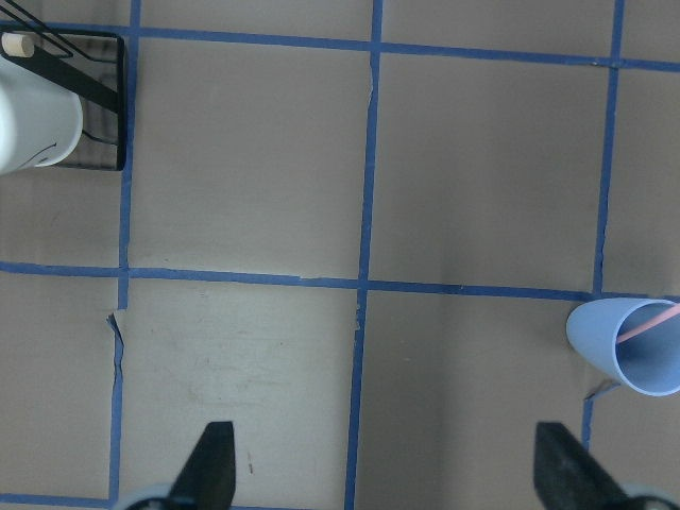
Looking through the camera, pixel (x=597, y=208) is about 19.9 inches away.
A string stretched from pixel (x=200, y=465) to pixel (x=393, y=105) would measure 17.2 inches.
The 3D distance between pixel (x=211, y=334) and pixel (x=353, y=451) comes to 7.4 inches.
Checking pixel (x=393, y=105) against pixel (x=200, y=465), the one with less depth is pixel (x=200, y=465).
